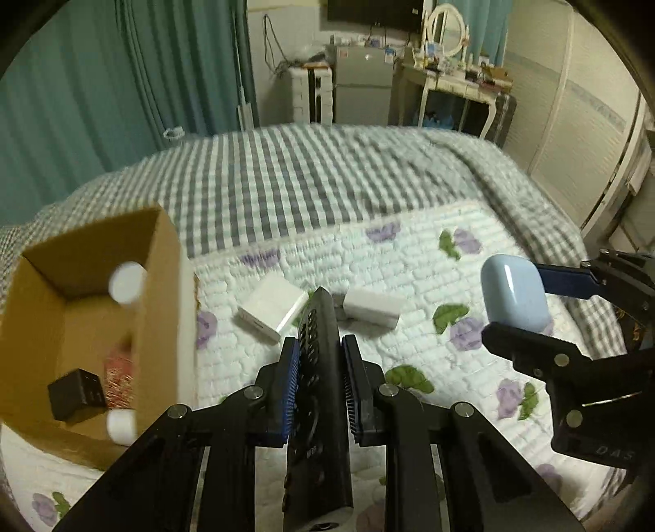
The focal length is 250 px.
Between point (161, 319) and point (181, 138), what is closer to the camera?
point (161, 319)

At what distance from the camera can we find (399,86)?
1467 mm

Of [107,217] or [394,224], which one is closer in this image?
[107,217]

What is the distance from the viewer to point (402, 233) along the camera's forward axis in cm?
28.5

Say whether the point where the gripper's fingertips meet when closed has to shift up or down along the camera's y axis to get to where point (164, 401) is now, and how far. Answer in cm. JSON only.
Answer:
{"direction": "down", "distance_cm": 4.1}

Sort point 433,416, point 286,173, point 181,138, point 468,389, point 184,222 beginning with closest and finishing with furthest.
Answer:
1. point 433,416
2. point 468,389
3. point 184,222
4. point 286,173
5. point 181,138

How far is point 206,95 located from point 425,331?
6.995 feet

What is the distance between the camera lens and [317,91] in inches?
49.25

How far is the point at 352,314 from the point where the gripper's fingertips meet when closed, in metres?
0.104

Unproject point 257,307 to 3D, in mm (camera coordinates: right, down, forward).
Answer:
(-55, 25, 223)

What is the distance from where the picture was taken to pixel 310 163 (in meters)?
0.324

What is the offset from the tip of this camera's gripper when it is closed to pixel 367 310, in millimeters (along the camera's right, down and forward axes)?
(44, -8, 88)

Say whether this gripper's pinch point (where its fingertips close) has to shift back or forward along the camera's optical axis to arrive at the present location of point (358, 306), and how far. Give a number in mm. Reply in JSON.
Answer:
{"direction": "forward", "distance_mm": 90}

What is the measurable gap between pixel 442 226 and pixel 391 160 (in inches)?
5.27

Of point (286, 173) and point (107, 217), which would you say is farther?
point (286, 173)

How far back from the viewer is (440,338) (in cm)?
22.8

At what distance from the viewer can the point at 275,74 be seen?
139.6cm

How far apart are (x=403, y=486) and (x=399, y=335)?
0.202 m

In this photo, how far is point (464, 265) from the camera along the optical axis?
26.9 cm

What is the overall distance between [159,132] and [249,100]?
0.799m

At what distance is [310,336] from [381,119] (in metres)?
1.885

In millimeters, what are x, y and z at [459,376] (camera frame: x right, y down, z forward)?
(135, 92, 200)

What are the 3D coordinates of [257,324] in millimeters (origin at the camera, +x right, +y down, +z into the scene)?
(-55, 41, 225)

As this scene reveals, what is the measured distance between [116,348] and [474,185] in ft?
1.774

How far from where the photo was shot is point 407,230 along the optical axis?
0.286 meters

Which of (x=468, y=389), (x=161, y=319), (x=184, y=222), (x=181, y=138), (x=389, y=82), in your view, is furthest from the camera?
(x=389, y=82)

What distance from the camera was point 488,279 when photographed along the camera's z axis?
0.111 metres
